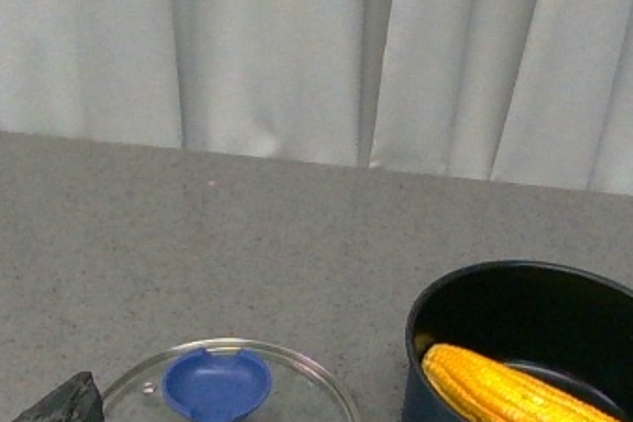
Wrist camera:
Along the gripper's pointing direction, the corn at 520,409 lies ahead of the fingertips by 22.3 cm.
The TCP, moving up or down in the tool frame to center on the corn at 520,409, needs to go 19.6 cm down.
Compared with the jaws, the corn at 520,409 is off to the right.
